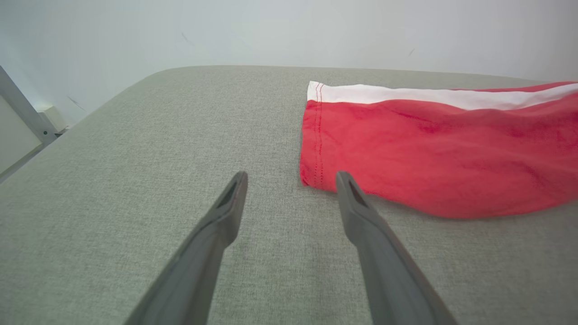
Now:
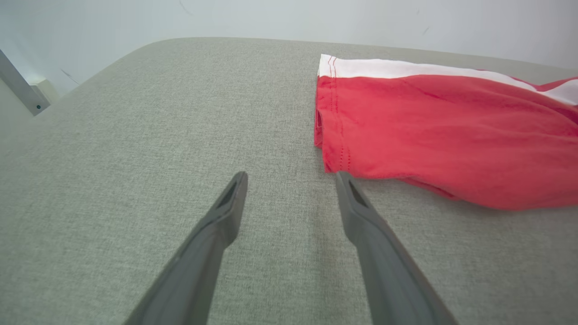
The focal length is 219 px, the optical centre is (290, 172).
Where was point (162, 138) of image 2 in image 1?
[172, 162]
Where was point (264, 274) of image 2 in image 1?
[266, 281]
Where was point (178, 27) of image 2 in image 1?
[180, 56]
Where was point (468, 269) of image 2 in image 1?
[449, 271]
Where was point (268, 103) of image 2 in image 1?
[265, 128]
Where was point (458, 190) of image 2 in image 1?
[436, 200]
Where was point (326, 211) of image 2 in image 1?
[320, 223]
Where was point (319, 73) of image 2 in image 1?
[308, 98]
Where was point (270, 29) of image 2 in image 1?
[266, 55]
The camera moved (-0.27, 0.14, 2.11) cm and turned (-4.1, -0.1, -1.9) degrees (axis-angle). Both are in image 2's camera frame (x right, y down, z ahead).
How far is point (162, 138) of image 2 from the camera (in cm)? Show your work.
Same point in image 1: (172, 162)
Lens distortion: small
Without the rotation = (172, 162) rotated by (4.1, 0.1, 1.9) degrees = (172, 142)
Disparity in x = 172 - 162 = 10 px
Pixels from centre = 172 - 290 = -118 px
Depth = (focal length * move right - pixels from centre * move ahead) / disparity = (219 * (-0.27) - (-118) * 2.11) / 10 = (-59.13 - (-248.98)) / 10 = 189.85 / 10 = 19.0 cm
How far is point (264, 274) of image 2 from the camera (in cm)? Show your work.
Same point in image 1: (266, 281)
Lens distortion: small
Without the rotation = (266, 281) rotated by (4.1, 0.1, 1.9) degrees = (264, 261)
Disparity in y = 261 - 274 = -13 px
Pixels from centre = 261 - 172 = 89 px
Depth = (focal length * move down - pixels from centre * move ahead) / disparity = (219 * 0.14 - 89 * 2.11) / (-13) = (30.66 - 187.79) / (-13) = -157.13 / (-13) = 12.1 cm
